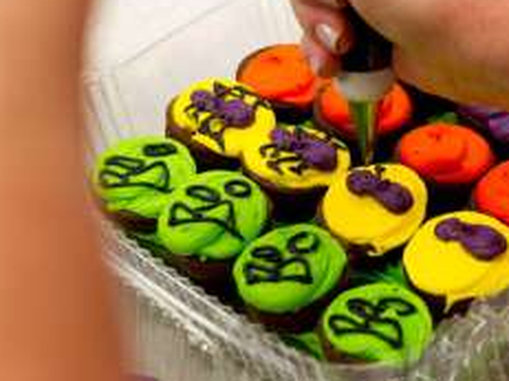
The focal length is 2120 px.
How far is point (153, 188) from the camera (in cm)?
89.7
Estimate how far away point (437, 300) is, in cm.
86.0
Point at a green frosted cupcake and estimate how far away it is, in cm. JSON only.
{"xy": [289, 276], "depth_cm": 85.5}
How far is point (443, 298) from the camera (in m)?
0.859
